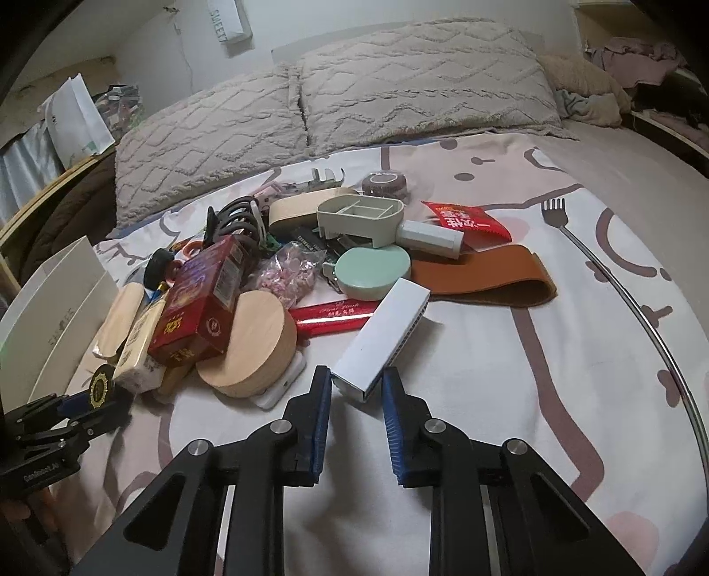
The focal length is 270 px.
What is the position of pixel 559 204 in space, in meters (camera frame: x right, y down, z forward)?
(0.187, -0.093, 0.189)

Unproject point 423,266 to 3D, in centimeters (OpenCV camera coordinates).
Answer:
(4.6, -2.7, 18.2)

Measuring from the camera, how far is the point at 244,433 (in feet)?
0.414

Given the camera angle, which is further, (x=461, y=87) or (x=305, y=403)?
(x=461, y=87)

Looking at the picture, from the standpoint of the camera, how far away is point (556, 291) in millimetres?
139

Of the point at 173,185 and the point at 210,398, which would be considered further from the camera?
the point at 173,185

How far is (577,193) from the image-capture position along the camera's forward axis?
192 mm

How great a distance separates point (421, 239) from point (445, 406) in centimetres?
10.9

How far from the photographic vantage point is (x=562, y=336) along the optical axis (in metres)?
0.119

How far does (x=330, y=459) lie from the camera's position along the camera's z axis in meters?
0.110

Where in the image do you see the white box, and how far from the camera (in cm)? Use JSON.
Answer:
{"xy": [382, 336], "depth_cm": 12.8}

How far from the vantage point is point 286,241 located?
0.238 metres

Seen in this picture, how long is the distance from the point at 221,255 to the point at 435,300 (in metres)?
0.141

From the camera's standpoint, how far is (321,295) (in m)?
0.194

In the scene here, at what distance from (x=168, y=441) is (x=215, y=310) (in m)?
0.089

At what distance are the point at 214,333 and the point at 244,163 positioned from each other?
56.8cm

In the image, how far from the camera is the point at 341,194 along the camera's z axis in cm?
22.3

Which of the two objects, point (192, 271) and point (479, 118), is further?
point (479, 118)
